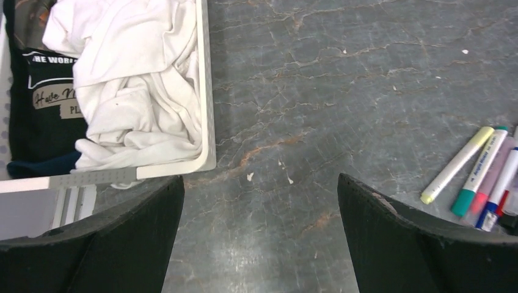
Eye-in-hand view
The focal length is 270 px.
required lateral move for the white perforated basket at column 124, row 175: Left.
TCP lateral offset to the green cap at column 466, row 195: Right by 230 millimetres.
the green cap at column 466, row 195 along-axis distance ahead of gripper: 62 millimetres.
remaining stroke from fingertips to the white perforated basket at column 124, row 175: 48 millimetres.
